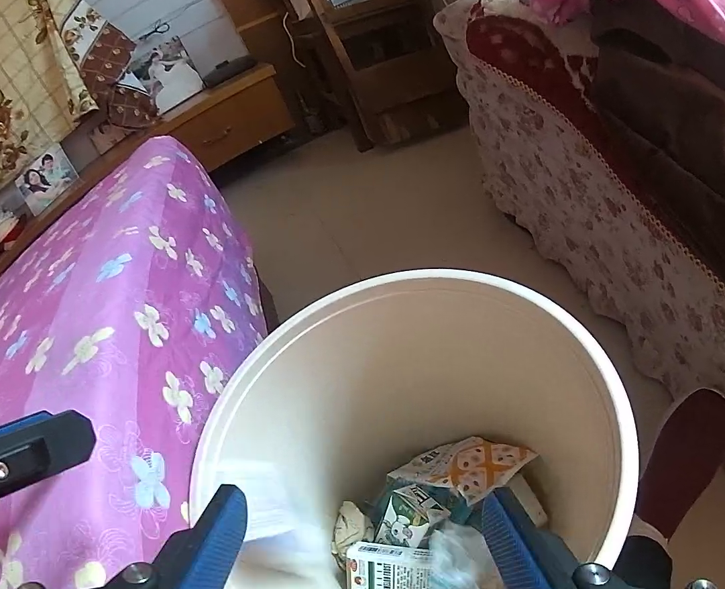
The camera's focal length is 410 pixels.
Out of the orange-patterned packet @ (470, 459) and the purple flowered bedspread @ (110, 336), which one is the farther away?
The orange-patterned packet.
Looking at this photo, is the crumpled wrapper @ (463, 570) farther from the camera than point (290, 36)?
No.
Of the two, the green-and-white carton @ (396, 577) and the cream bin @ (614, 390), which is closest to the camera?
The cream bin.
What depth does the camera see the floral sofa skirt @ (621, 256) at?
About 464 mm.
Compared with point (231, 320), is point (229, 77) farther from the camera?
Yes.
